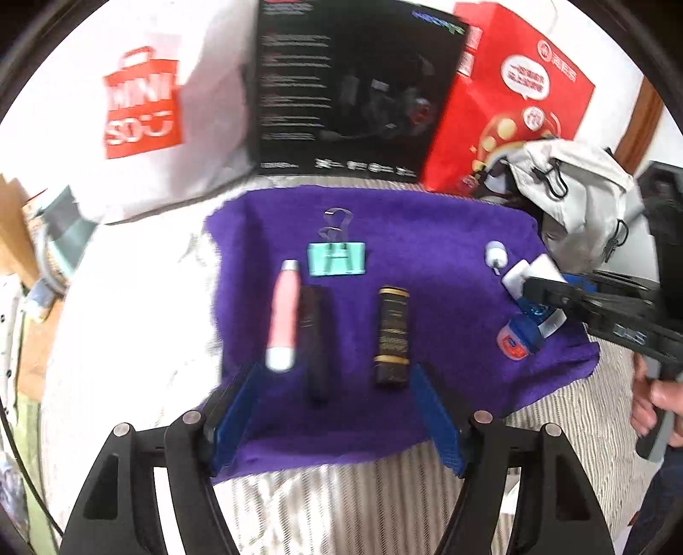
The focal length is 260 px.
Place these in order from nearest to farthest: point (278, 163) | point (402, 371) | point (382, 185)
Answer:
point (402, 371) < point (278, 163) < point (382, 185)

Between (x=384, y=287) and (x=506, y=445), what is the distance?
0.518 feet

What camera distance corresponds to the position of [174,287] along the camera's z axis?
200mm

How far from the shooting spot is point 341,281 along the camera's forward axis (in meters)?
0.21

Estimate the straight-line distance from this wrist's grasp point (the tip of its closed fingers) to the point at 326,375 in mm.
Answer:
39

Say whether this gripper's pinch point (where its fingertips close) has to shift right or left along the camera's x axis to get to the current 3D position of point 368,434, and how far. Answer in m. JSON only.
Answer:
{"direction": "right", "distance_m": 0.020}

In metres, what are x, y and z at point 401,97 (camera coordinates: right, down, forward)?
(0.068, -0.212, 0.214)

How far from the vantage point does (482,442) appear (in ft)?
0.20

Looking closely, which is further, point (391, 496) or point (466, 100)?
point (466, 100)

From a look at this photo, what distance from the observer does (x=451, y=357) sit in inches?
7.45

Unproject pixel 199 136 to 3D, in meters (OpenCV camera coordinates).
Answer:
(-0.130, -0.149, 0.187)

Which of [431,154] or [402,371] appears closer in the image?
[402,371]

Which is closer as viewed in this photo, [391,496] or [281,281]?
[391,496]

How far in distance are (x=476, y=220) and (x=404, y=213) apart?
9.3cm

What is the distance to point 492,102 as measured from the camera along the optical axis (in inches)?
7.54

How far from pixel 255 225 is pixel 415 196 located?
15.6 cm

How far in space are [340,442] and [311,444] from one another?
18 millimetres

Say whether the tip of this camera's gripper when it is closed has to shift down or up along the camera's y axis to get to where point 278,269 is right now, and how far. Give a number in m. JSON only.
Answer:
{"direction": "up", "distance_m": 0.057}

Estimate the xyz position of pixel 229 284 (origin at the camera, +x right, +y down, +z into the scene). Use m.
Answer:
(-0.073, -0.008, 0.167)

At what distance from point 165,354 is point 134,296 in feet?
0.24

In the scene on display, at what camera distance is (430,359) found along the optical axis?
0.19 meters

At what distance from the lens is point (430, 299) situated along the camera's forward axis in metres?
0.21

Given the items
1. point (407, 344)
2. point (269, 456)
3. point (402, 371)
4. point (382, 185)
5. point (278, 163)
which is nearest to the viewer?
point (269, 456)

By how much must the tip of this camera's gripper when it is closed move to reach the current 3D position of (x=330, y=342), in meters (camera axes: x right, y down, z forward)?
(-0.005, -0.002, 0.055)

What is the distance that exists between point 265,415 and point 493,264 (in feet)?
0.82

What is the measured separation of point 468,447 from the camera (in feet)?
0.21

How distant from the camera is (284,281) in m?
0.20
